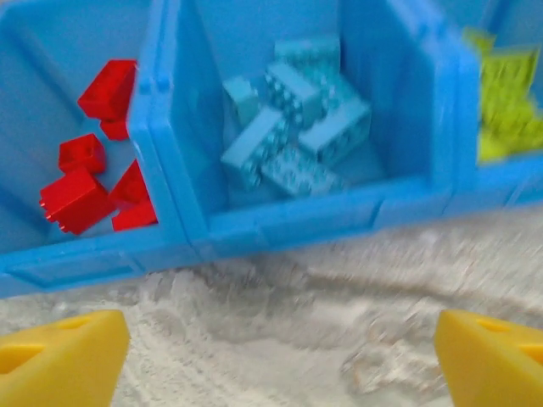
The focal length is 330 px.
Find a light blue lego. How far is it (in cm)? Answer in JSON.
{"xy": [265, 136], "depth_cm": 25.8}
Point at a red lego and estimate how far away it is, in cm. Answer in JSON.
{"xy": [81, 152], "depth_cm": 29.1}
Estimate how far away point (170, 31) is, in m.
0.21
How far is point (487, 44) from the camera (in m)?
0.31
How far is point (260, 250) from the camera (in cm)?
21.3
